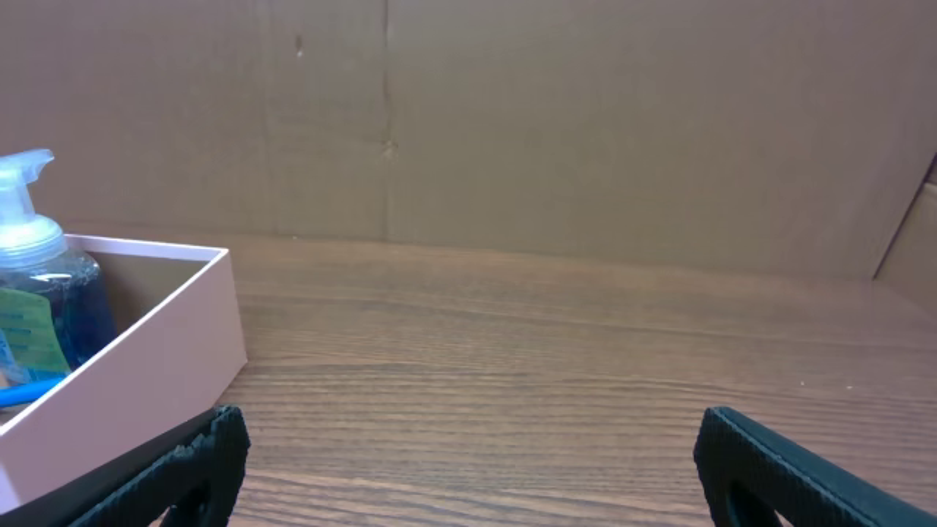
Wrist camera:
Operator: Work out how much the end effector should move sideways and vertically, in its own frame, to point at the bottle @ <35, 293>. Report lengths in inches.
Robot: Left by 10.8 inches / down by 2.8 inches.
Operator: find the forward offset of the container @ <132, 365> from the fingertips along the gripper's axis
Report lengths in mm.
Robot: About 136 millimetres.
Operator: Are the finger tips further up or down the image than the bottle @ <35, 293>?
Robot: Down.
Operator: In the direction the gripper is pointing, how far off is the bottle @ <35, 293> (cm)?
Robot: About 18.9 centimetres.
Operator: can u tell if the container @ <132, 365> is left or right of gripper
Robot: Left.
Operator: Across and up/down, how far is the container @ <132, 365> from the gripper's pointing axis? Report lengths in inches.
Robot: Left by 7.1 inches / down by 3.4 inches.
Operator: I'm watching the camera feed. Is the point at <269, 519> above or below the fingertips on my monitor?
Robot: Below.
